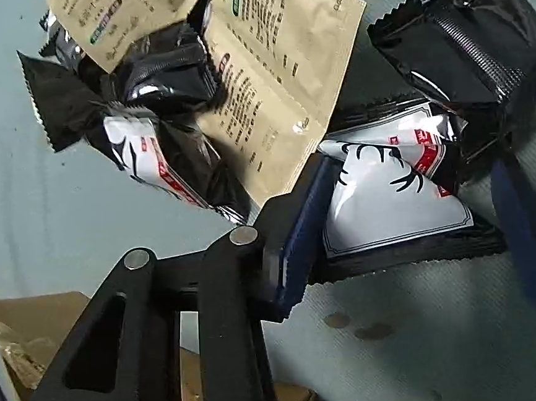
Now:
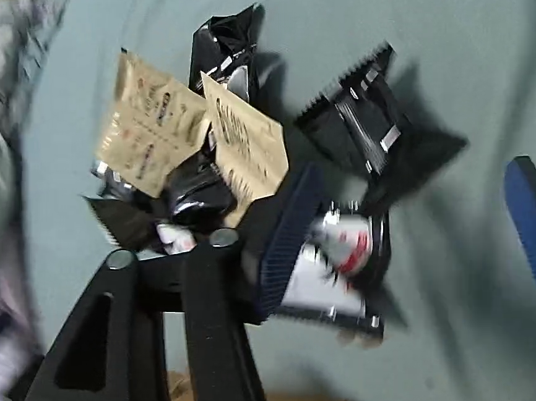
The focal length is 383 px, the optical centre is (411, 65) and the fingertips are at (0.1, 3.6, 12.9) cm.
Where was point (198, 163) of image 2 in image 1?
[178, 35]
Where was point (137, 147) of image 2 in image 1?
[100, 0]
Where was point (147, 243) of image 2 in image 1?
[85, 131]
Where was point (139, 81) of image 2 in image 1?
out of view
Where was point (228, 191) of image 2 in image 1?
[215, 81]
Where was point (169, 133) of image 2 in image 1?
out of view
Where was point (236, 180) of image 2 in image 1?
[231, 69]
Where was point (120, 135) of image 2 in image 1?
out of view
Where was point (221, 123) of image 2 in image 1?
out of view
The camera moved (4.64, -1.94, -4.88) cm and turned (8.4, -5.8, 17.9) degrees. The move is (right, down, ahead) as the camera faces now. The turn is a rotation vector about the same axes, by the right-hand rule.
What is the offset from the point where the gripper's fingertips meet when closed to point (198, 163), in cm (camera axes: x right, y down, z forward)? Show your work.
Same point in image 1: (178, 35)
Lens distortion: too large to triangulate
Depth by eye ~ 19.6 cm
Right of the camera ~ -12.6 cm
Down from the camera ~ 5.8 cm
Offset = (right, down, depth) - fingertips = (-12.6, 5.8, 19.6) - (0.1, 3.6, 12.9) = (-12.7, 2.2, 6.7) cm
Is that point where the fingertips would close? no
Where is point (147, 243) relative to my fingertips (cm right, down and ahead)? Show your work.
Same point in image 1: (85, 131)
Lens distortion: too large to triangulate
Depth by eye ~ 18.1 cm
Right of the camera ~ -16.9 cm
Down from the camera ~ 11.4 cm
Offset = (right, down, depth) - fingertips = (-16.9, 11.4, 18.1) - (0.1, 3.6, 12.9) = (-17.0, 7.8, 5.2) cm
Is that point where the fingertips would close? no
